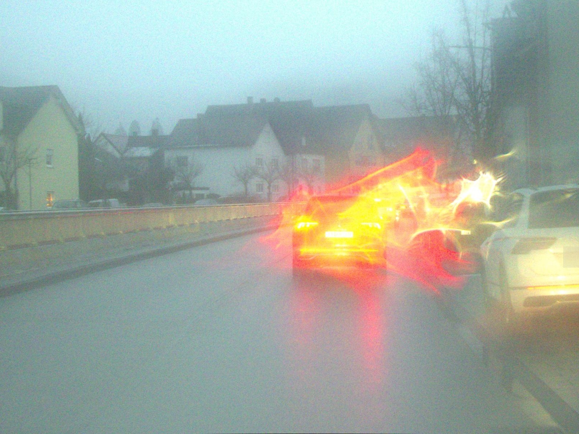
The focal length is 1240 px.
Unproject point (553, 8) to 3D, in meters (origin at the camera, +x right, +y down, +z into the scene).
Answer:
(7.70, -6.04, 36.05)

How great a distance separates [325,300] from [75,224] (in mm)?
6366

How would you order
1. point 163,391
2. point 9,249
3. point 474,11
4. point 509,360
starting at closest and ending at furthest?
point 163,391 < point 509,360 < point 9,249 < point 474,11

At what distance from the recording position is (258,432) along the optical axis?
832 centimetres

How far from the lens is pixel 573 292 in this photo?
12.8 meters

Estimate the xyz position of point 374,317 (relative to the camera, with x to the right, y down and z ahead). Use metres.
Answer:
(1.55, 1.81, 22.57)

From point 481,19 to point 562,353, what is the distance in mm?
13419

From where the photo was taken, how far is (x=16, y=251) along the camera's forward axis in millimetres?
21669

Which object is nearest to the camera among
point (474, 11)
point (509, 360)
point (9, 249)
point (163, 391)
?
point (163, 391)

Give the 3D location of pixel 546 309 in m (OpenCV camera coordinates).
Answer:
(2.68, 0.96, 12.92)

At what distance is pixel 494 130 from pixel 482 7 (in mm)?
2463

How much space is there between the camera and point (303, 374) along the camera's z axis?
11055mm

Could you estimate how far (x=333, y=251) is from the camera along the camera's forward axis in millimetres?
22638

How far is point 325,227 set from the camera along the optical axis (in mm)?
22723

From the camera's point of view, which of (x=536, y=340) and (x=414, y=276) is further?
(x=414, y=276)

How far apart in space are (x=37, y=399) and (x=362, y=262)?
13721 millimetres

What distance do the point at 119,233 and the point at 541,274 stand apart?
1883 cm

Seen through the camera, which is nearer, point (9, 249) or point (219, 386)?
point (219, 386)

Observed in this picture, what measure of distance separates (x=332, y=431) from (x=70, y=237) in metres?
18.1

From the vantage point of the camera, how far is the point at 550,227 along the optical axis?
13103mm

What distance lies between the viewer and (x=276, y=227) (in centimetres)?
2288

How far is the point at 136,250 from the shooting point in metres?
30.8

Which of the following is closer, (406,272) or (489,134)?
(406,272)
